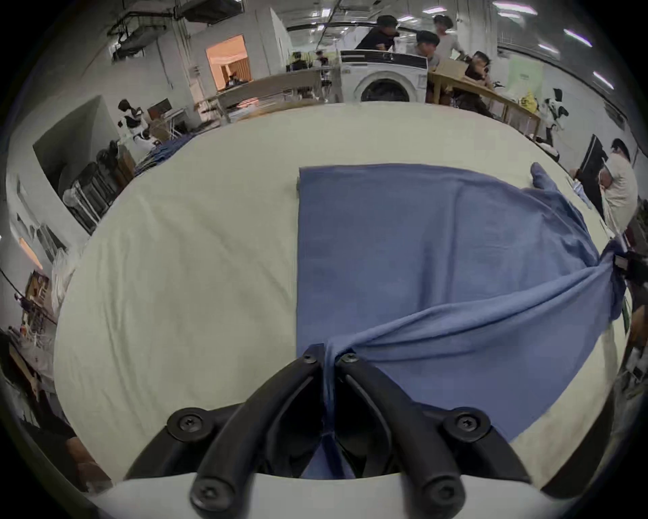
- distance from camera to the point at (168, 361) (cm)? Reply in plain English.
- The point at (168, 361) appears at a camera distance of 13.0 centimetres.
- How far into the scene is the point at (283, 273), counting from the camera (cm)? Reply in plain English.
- The camera is separated from the point at (283, 273) by 17.5 centimetres.
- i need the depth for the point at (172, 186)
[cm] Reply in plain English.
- The depth of the point at (172, 186) is 33.5 centimetres.
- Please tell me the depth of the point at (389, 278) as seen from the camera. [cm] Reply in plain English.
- Looking through the camera, the point at (389, 278) is about 16.7 centimetres away.
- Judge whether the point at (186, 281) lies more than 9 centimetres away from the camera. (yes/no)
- yes
